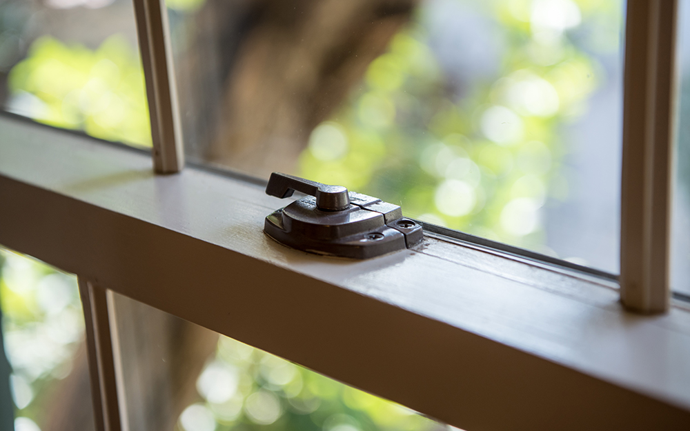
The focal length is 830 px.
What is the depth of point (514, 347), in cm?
26.5
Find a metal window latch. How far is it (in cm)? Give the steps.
Position in the image: (337, 221)
Endpoints: (266, 193), (421, 238)
Apparent span = sqrt((421 - 266)**2 + (238 - 193)**2) = 161 px
Real span ~ 6.3 cm
Depth = focal length * real span / apparent span = 830 * 6.3 / 161 = 32.5 cm
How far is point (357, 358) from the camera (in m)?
0.297
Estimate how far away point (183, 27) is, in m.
0.411
